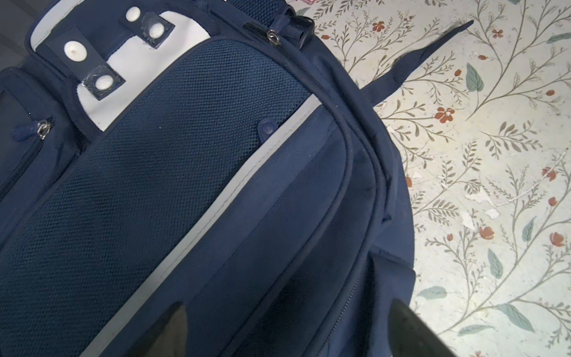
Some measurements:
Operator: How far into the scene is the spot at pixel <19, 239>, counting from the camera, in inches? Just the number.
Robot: 6.7
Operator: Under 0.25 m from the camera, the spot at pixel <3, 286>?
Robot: yes
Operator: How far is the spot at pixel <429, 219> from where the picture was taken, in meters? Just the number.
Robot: 0.257
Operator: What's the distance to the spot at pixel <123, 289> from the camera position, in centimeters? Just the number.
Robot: 15.5
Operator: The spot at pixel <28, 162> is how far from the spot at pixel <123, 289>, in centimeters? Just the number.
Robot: 13.6
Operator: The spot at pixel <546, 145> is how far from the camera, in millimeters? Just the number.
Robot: 253
